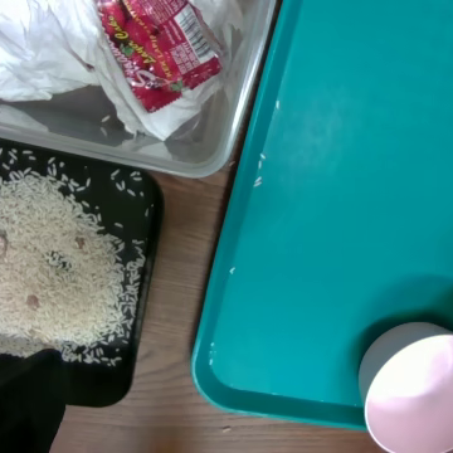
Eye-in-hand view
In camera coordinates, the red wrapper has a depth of 10.2 inches.
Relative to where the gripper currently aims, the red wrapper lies 2.5 inches left and 2.5 inches up.
